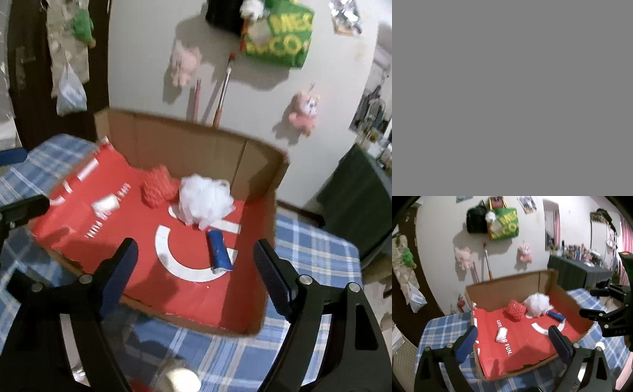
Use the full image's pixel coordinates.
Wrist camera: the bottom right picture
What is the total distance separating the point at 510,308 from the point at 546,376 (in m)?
0.256

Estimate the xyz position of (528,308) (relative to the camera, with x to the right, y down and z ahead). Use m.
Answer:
(0.060, 0.031, 0.341)

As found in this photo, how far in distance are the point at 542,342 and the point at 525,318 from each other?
4.53 inches

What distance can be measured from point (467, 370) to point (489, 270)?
973 millimetres

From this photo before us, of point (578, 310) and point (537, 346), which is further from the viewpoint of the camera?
point (578, 310)

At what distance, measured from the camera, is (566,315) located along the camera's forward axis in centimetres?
32.5

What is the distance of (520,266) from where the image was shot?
1.216 m

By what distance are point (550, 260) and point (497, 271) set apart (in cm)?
80.9

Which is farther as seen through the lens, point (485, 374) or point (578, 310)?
point (578, 310)

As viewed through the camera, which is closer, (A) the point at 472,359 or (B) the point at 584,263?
(A) the point at 472,359

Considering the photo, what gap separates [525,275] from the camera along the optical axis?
0.338 meters

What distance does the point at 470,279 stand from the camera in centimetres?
111.8

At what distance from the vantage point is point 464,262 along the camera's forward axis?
87.5 cm

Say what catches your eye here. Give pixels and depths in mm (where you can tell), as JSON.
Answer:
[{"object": "small white roll", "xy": [501, 335], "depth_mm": 269}, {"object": "white bath pouf", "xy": [536, 303], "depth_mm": 322}, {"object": "blue roll", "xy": [556, 316], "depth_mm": 320}, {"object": "cardboard box", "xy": [506, 288], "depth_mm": 343}, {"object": "dark table", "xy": [577, 273], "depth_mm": 811}, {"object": "red mesh sponge", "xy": [516, 311]}]

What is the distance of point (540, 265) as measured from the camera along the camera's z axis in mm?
1284

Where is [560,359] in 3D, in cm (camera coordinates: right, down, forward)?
(13.8, 17.1, 20.1)

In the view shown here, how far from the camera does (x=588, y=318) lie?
0.393ft

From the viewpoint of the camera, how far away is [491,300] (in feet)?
1.151
